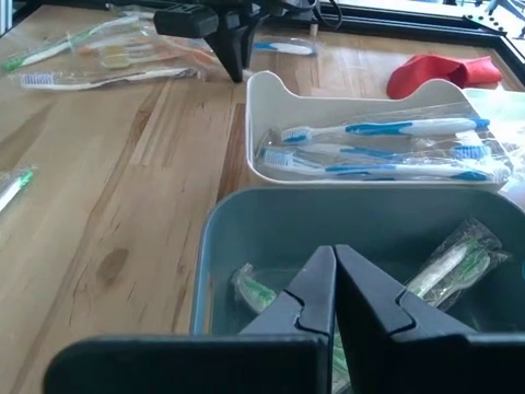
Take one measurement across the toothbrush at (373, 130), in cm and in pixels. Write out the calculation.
Actual size ~ 17.8 cm
Edges: (281, 135), (487, 124)
Size in pixels = sqrt((487 - 281)**2 + (135 - 124)**2) = 206 px
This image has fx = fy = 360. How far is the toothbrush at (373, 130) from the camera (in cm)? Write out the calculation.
Depth = focal length * actual size / size in pixels = 360 * 17.8 / 206 = 31.1 cm
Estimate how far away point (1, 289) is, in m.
0.24
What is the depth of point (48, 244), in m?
0.26
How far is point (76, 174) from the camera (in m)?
0.31
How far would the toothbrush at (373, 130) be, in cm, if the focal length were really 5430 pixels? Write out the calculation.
Depth = focal length * actual size / size in pixels = 5430 * 17.8 / 206 = 469.2 cm
